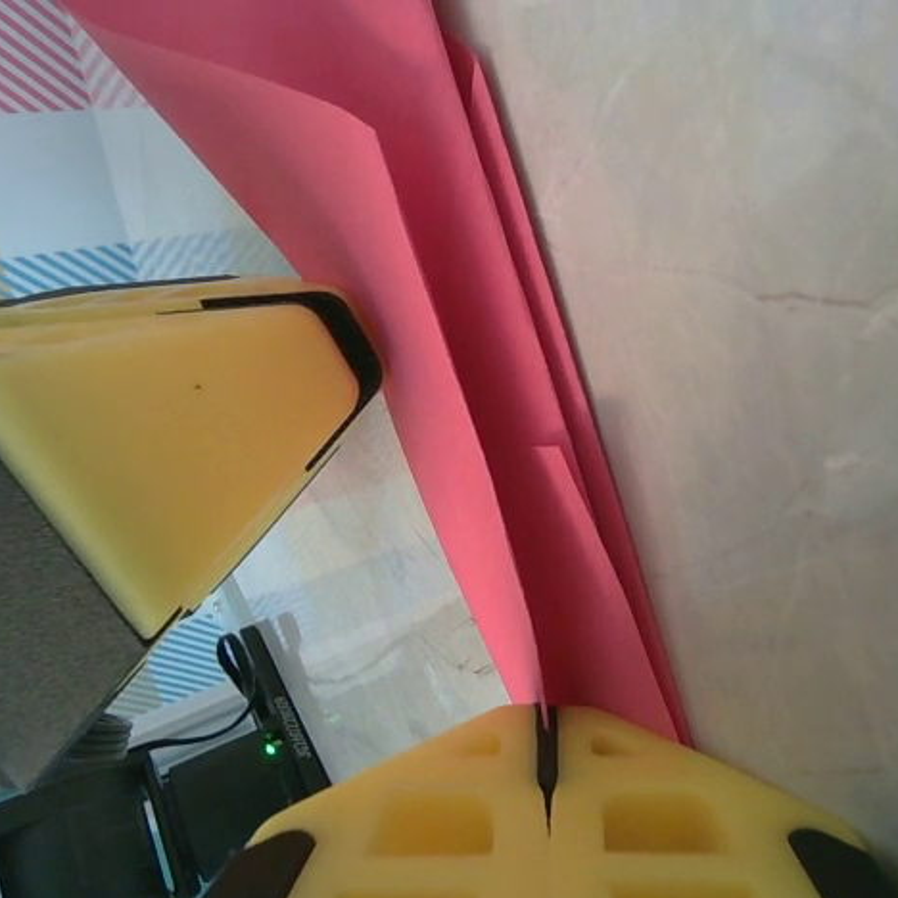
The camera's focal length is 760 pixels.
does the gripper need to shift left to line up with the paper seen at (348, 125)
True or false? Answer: True.
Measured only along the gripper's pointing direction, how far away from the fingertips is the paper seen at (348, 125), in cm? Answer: 2.4
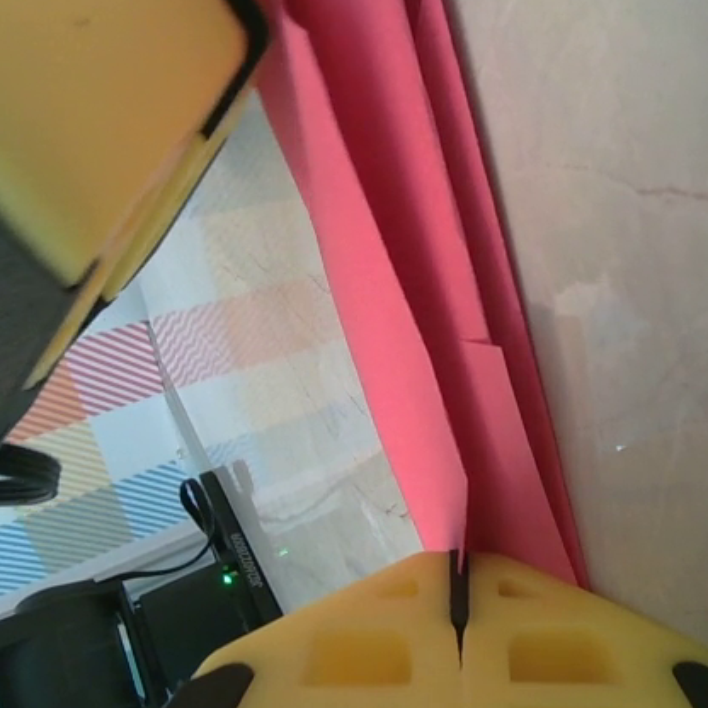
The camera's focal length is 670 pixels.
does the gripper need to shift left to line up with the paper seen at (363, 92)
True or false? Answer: True.
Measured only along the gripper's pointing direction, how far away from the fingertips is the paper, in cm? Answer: 1.8
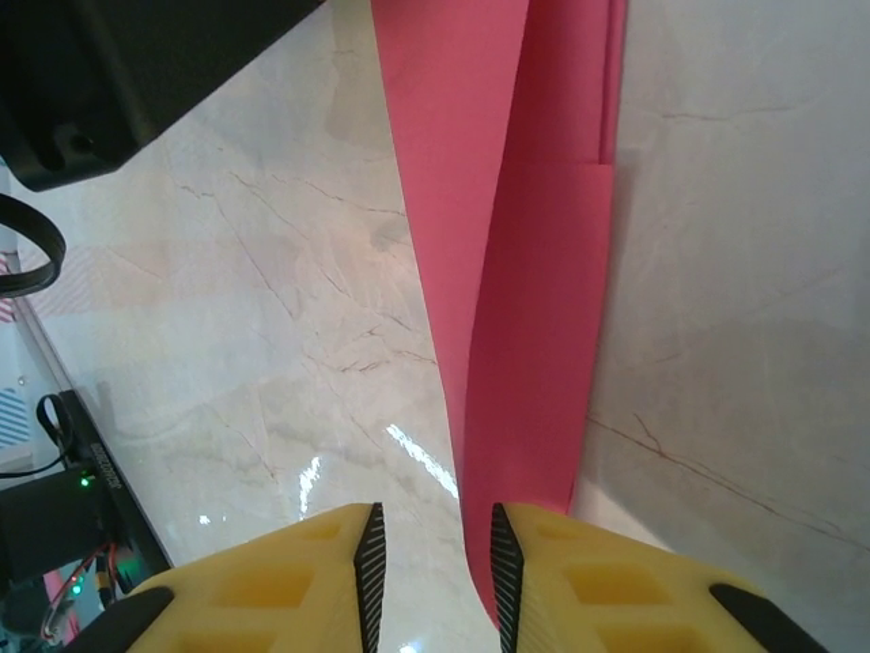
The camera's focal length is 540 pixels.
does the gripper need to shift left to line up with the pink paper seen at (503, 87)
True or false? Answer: False.
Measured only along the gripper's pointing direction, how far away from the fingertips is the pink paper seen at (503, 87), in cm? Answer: 3.7
